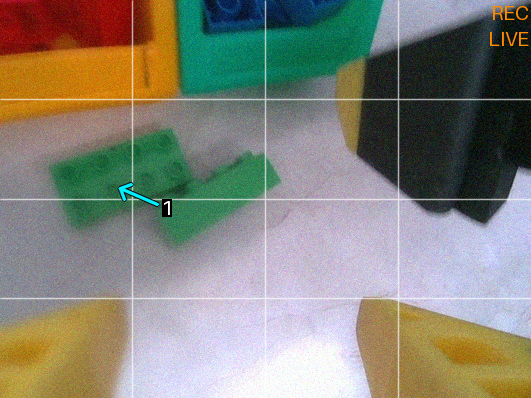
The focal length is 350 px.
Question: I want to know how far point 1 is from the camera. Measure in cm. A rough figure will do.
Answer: 17 centimetres.

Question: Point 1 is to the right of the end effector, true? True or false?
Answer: False.

